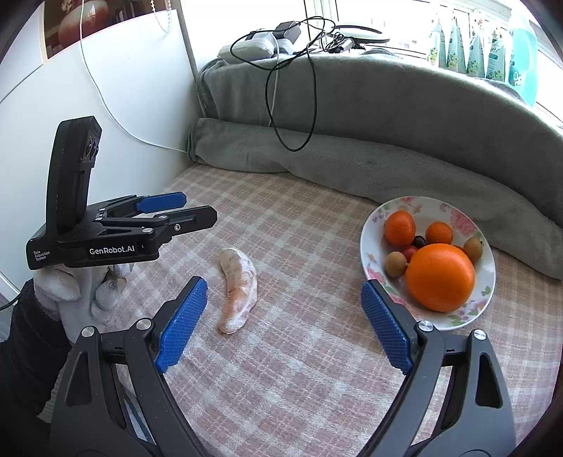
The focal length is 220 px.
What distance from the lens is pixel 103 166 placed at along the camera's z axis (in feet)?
1.01

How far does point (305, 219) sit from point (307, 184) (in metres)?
0.08

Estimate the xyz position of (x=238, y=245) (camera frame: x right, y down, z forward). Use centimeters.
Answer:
(-5.9, 3.1, 28.7)

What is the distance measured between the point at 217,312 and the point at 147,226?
0.441ft

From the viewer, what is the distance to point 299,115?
1.104ft

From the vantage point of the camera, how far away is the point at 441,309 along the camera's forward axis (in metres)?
0.15

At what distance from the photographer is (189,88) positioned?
40.1cm

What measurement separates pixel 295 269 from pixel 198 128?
37.5cm

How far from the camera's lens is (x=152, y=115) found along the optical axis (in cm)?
35.8

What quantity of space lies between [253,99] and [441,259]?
1.297 ft

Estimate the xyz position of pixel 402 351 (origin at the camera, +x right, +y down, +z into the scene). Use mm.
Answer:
(44, 48, 60)

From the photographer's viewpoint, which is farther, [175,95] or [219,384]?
[175,95]

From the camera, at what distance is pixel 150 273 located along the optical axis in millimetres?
267

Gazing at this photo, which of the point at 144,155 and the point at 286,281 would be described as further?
the point at 144,155

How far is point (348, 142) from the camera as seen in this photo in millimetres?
298

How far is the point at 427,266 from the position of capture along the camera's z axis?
160mm

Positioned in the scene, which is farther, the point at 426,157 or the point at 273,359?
the point at 426,157

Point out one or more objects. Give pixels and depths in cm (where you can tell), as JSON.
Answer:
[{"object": "flowered plate", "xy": [401, 207]}, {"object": "white wall", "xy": [140, 88], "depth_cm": 30.7}]
